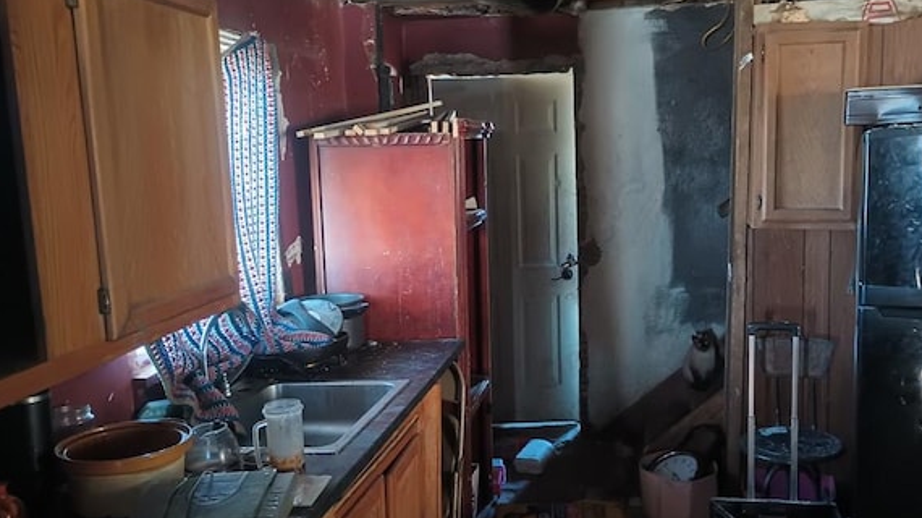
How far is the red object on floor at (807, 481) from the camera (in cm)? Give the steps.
Edges: (756, 481), (836, 486)
Real size ~ 30.2 cm
Apparent size = sqrt((836 - 756)**2 + (486 - 481)**2) = 80 px
Focal length ~ 860 px
Depth = focal length * real size / apparent size = 860 * 30.2 / 80 = 324.6 cm
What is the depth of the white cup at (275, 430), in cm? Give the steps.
Edges: (278, 398), (278, 470)
Real size ~ 14.5 cm
Apparent size = 470 - 398 = 72 px
Depth = focal length * real size / apparent size = 860 * 14.5 / 72 = 173.2 cm
